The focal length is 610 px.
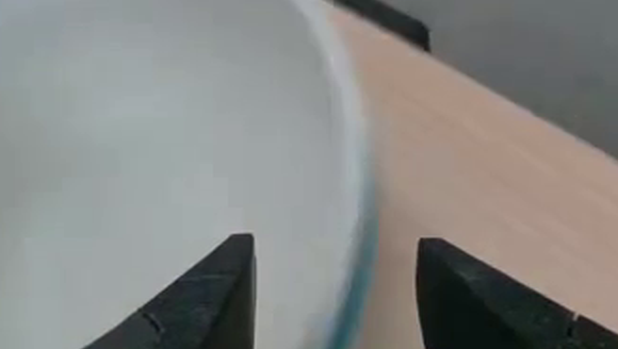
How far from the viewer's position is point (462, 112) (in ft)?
0.691

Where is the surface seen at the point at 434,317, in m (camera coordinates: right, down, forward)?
(0.019, 0.022, 0.095)

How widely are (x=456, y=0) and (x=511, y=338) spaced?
1.412 meters

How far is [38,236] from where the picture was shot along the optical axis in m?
0.189

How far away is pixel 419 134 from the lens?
0.211m

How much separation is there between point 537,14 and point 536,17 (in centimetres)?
1.1

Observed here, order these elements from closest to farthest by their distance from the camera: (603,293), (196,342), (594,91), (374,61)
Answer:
(196,342) → (603,293) → (374,61) → (594,91)

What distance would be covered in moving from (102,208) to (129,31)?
56 mm

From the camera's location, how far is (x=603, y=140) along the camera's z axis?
3.913 feet

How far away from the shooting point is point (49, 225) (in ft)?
0.623

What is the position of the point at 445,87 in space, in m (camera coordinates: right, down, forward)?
(0.048, -0.030, 0.216)

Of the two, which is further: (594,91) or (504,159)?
(594,91)

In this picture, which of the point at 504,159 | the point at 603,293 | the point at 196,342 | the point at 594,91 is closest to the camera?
the point at 196,342

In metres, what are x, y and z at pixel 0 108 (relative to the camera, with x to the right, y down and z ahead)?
(-0.096, -0.021, 0.185)

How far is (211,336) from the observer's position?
0.071 metres

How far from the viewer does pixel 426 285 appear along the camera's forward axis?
0.099 meters

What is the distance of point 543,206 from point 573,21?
126.3 cm

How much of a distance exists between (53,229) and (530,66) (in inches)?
49.01

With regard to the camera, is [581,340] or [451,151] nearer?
[581,340]

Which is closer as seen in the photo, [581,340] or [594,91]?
[581,340]

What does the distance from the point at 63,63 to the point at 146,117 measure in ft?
0.101

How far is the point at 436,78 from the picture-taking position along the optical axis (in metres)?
0.218

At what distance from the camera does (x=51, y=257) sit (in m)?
0.187
